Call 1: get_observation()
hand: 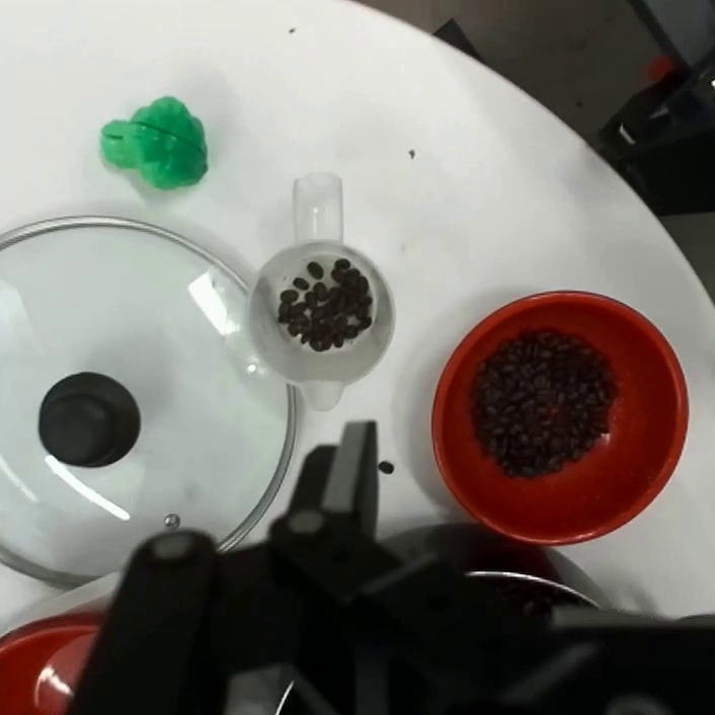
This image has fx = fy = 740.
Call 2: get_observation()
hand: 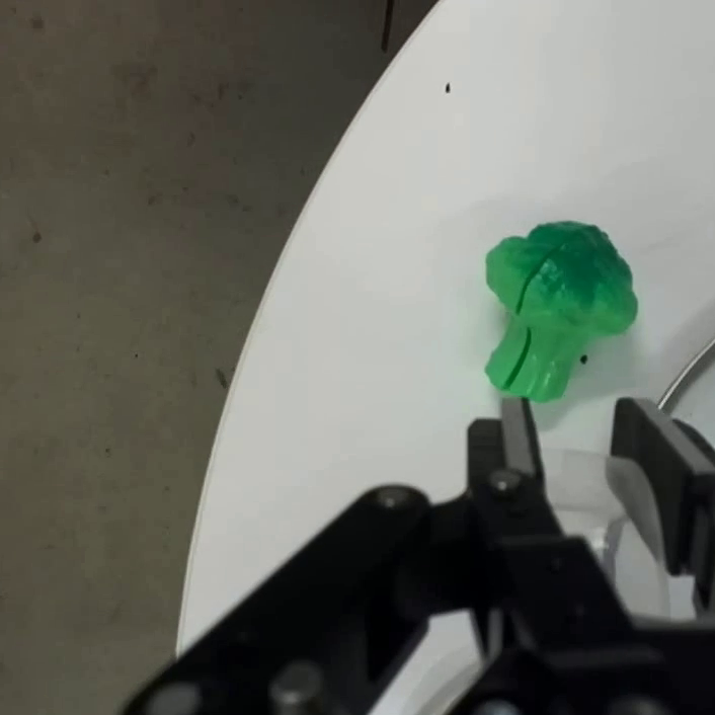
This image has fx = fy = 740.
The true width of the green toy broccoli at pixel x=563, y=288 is four centimetres.
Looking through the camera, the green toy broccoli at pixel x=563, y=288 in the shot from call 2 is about twenty-three centimetres away.
